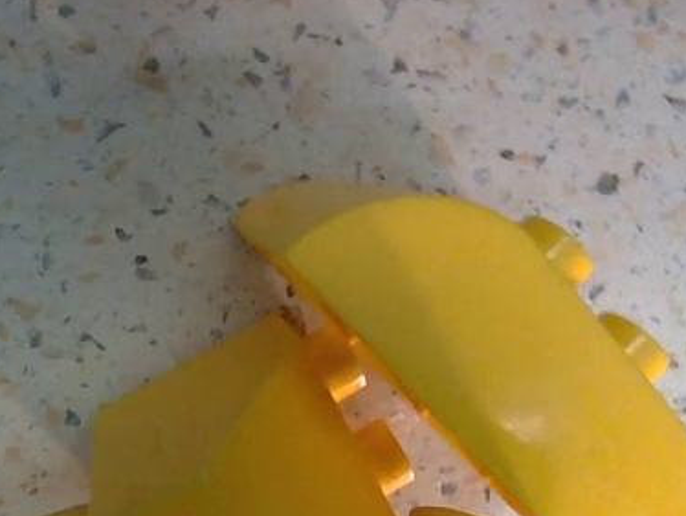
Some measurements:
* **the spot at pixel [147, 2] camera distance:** 8.6 cm
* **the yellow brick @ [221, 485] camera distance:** 7.0 cm
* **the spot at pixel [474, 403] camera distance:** 7.4 cm
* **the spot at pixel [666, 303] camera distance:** 11.8 cm
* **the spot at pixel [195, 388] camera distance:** 8.7 cm
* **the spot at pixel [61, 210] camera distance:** 8.7 cm
